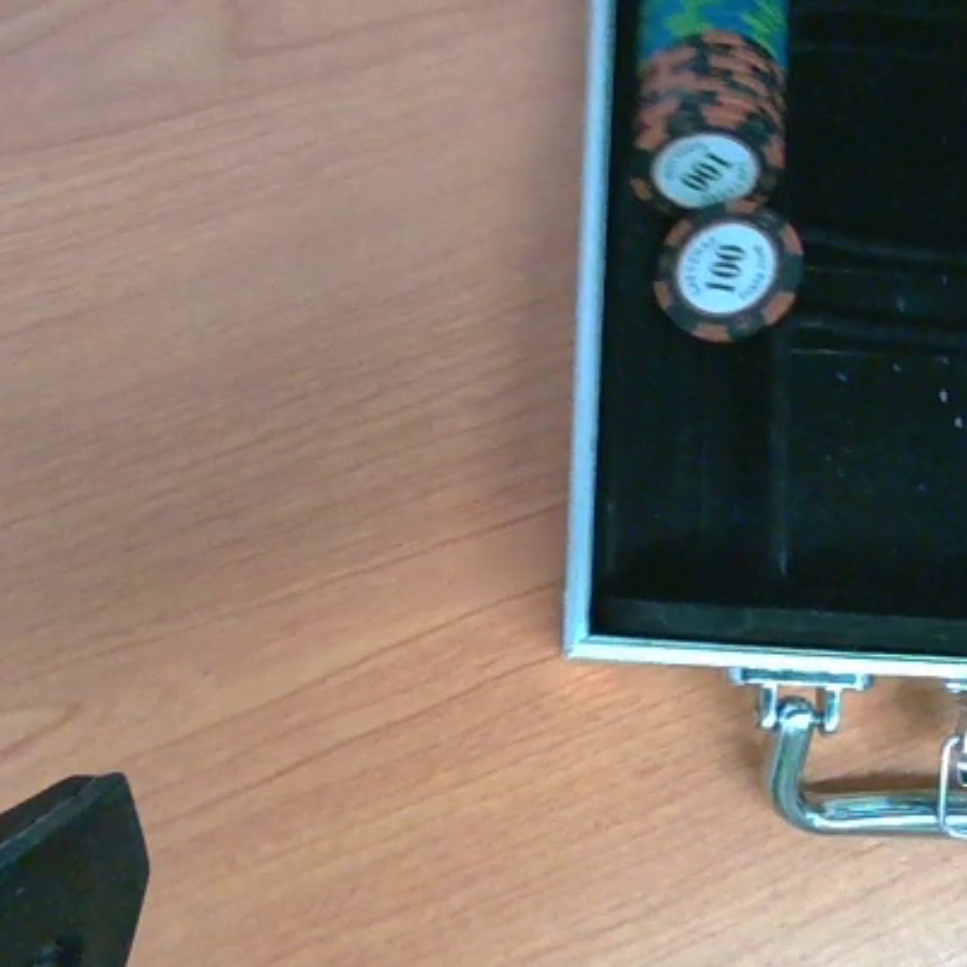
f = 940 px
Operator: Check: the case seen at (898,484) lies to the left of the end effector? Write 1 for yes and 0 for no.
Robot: 0
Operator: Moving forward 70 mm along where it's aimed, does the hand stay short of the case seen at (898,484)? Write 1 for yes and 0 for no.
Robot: 1
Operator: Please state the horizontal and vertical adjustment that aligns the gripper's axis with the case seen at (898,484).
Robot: right: 89 mm, then down: 34 mm
